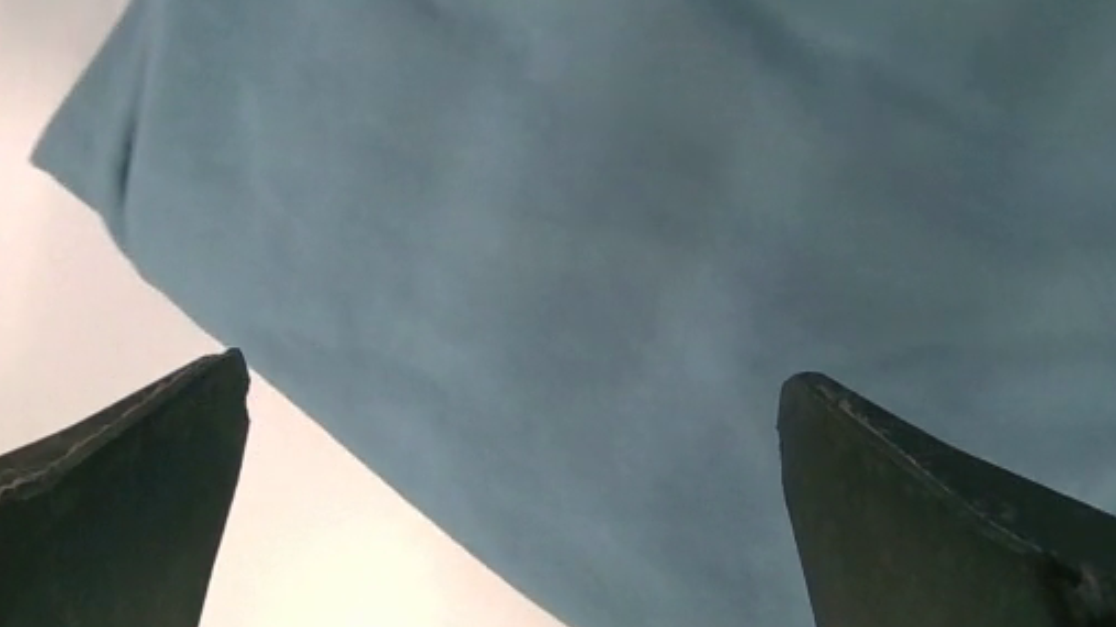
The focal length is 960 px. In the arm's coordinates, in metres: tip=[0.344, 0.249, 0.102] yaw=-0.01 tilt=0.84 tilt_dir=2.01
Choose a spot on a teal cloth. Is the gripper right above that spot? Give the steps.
Teal cloth: pixel (668, 73)
Where the gripper would land: (670, 302)
Error right in the picture ≈ -0.002 m
Error up in the picture ≈ 0.053 m
Picture right, in the arm's axes = (cos(yaw), sin(yaw)) = (cos(-0.01), sin(-0.01)) = (1.000, -0.010)
Picture up, in the arm's axes = (-sin(yaw), cos(yaw)) = (0.010, 1.000)
Move = error right * picture right + error up * picture up = -0.002 * (1.000, -0.010) + 0.053 * (0.010, 1.000) = (-0.001, 0.053) m
Target = tip + move = (0.344, 0.249) + (-0.001, 0.053) = (0.343, 0.302) m
Length of the move = sqrt((-0.001)^2 + 0.053^2) = 0.053 m
Lined up (within 0.02 m)? 0.053 >= 0.02, so no
